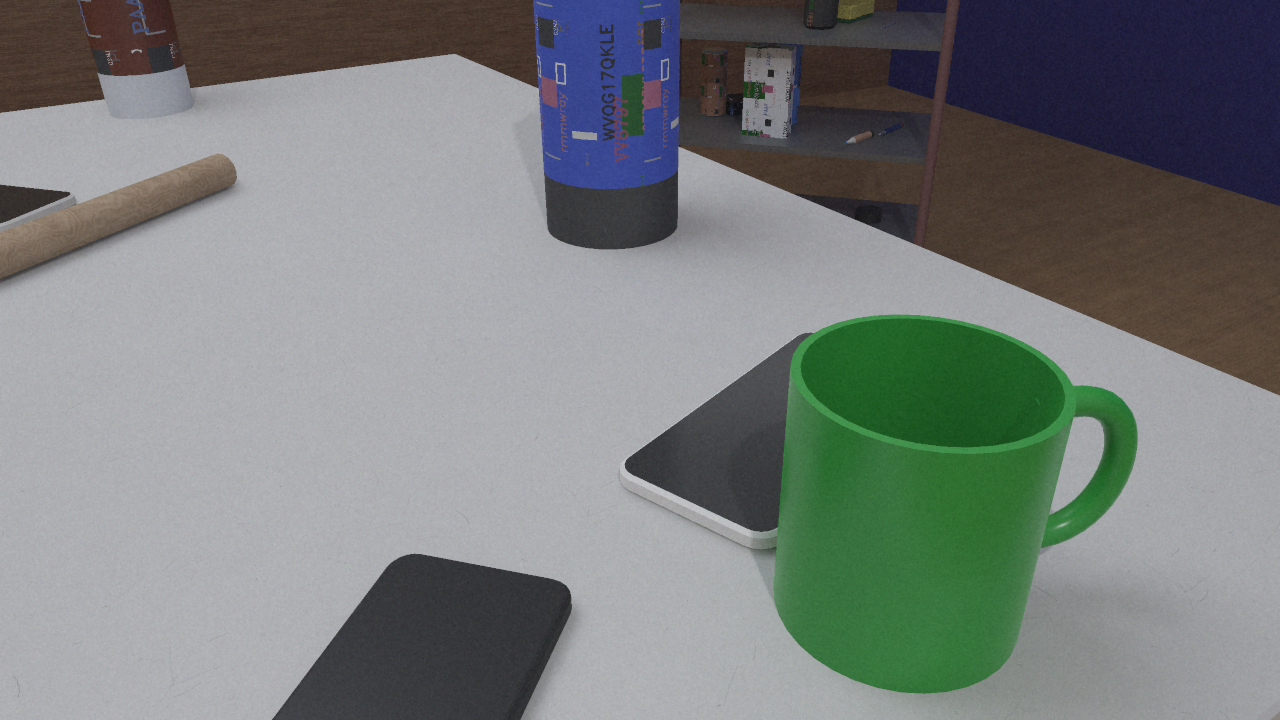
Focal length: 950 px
Query: I'm checking: the mug at (924,520) further than 39 cm from the camera?
(a) Yes
(b) No
Result: (b) No
Query: How far does the spot at pixel (339,701) lie from the point of view of this shot?
(a) 28.0 cm
(b) 14.2 cm
Result: (a) 28.0 cm
Query: What is the distance between the mug at (924,520) and the spot at pixel (703,426), measured point to point?
(a) 34.5 cm
(b) 75.7 cm
(c) 15.7 cm
Result: (c) 15.7 cm
Query: By what amount is the spot at pixel (1180,94) deeper than the spot at pixel (803,593)?
(a) 254.9 cm
(b) 504.8 cm
Result: (a) 254.9 cm
